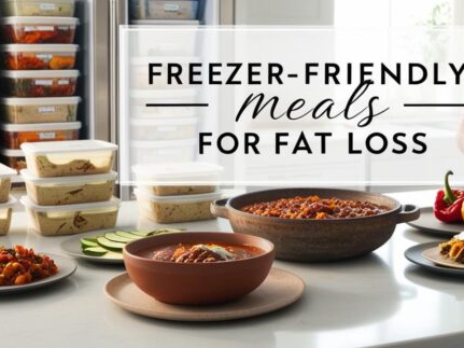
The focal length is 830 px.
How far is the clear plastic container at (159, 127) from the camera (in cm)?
353.3
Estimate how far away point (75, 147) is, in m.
1.954
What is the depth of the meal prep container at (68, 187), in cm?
191.7
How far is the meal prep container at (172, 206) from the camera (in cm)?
205.3
